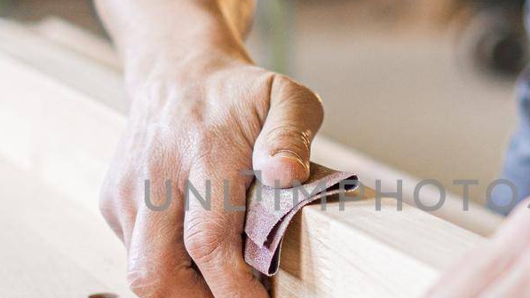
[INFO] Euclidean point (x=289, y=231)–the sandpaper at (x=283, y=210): 0.01m
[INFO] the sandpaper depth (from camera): 0.86m
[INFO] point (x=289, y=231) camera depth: 0.86m
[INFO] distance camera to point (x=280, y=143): 0.88m
